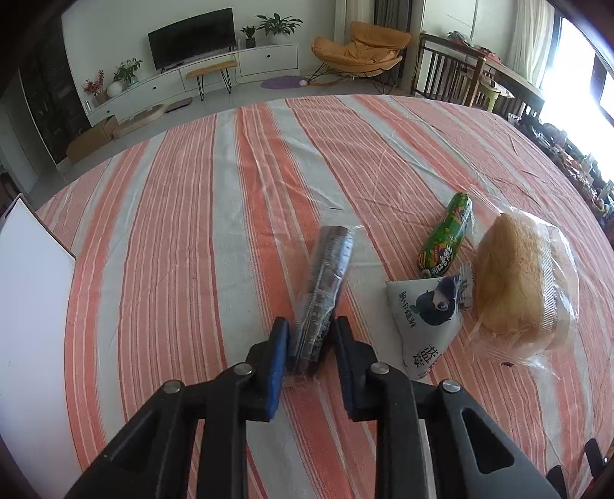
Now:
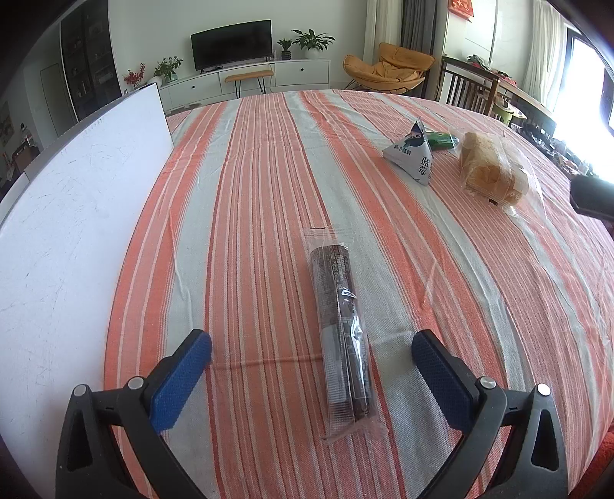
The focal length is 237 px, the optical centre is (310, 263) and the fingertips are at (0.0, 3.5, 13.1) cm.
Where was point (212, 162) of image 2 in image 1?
[107, 315]
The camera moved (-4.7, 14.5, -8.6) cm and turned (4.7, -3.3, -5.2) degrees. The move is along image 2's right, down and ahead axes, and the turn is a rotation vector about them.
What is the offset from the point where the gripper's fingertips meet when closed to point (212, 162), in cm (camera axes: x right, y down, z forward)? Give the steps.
Same point in image 1: (107, 315)
Lens distortion: too large to triangulate
Depth ≈ 21.8 cm
Right of the camera ≈ -10.3 cm
Down from the camera ≈ -10.7 cm
Offset = (right, down, depth) - fingertips = (-10.3, -10.7, 21.8) - (0.0, 3.5, 13.1) = (-10.3, -14.2, 8.7) cm
If I closed now, would that point be between the fingertips? no
